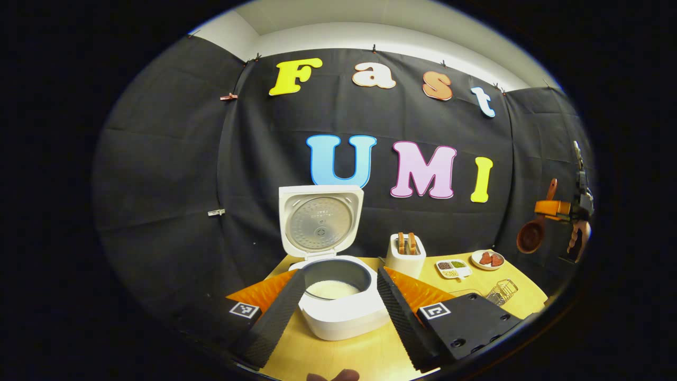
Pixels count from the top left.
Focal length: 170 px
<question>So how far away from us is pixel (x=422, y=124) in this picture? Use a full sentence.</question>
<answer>Relative to the camera, pixel (x=422, y=124) sits at a depth of 71.4 centimetres.</answer>
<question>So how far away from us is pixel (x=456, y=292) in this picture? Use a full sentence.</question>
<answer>Relative to the camera, pixel (x=456, y=292) sits at a depth of 41.0 centimetres.</answer>
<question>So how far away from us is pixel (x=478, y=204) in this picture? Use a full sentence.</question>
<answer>Relative to the camera, pixel (x=478, y=204) sits at a depth of 74.4 centimetres.</answer>
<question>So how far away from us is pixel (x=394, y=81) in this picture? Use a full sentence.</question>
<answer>Relative to the camera, pixel (x=394, y=81) sits at a depth of 70.3 centimetres.</answer>
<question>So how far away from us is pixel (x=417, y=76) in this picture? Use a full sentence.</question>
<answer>Relative to the camera, pixel (x=417, y=76) sits at a depth of 66.6 centimetres.</answer>
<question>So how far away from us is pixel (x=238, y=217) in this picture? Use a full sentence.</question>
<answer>Relative to the camera, pixel (x=238, y=217) sits at a depth of 80.4 centimetres.</answer>
